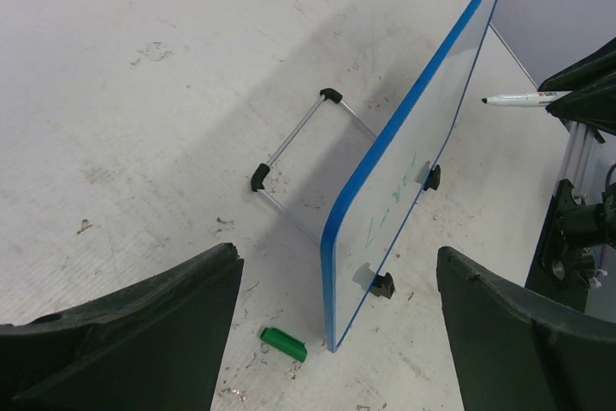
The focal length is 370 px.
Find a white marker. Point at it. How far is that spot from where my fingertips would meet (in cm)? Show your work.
Where the fingertips would meet: pixel (335, 252), depth ≈ 14.9 cm
White marker: pixel (538, 98), depth ≈ 25.7 cm
Forward = object depth - fingertip depth = 25.7 - 14.9 = 10.8 cm
Right of the fingertips ≈ 13.8 cm
Down from the fingertips ≈ -9.5 cm
Straight-line distance = √(forward² + right² + down²) = √(10.8² + 13.8² + (-9.5)²) = 19.9 cm
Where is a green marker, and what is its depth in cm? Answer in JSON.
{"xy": [274, 337], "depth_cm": 30.1}
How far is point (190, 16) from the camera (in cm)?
34.2
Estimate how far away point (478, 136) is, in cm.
54.0
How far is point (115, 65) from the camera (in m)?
0.29
